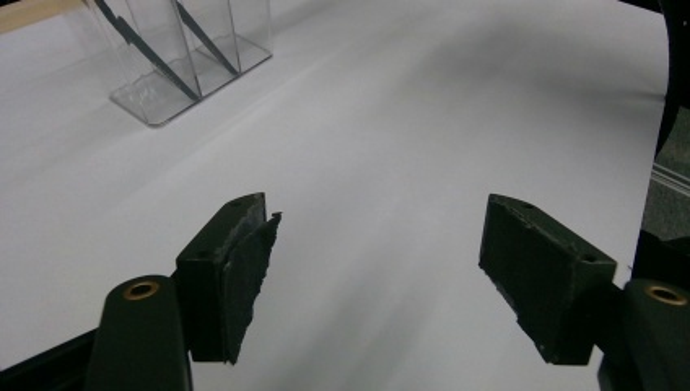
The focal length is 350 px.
How far apart are the surface at 23,303 and the surface at 38,26 in real space, point to point? Reply in plain English.
Answer: Looks like 273 millimetres.
What's the distance to the surface at 23,303 from the camera position? Reply in plain English.
Answer: Roughly 174 millimetres.
For this photo, is the surface at 230,347 or the surface at 38,26 closer to the camera? Reply in plain English.
Answer: The surface at 230,347 is closer to the camera.
If I'm looking through this camera, how far away is the surface at 606,106? Reply in plain English.
Answer: The depth is 311 millimetres.
Next, the distance between the surface at 56,308 and the surface at 331,259. Reply in plain English.
Answer: They're about 140 millimetres apart.
Taking depth into account, what's the distance between the surface at 230,347 and the surface at 606,106? Reply in plain English.
Answer: It's about 366 millimetres.
